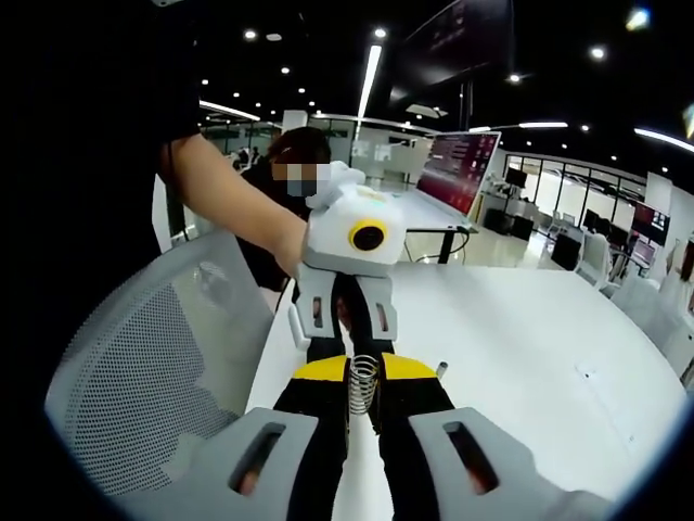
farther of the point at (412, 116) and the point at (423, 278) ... The point at (412, 116)
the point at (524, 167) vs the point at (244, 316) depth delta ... 4.31 m
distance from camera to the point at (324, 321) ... 0.16 m
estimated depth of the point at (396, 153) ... 5.19 m
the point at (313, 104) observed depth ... 4.73 m
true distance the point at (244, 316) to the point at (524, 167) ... 6.79 m
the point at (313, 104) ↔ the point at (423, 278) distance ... 5.73 m
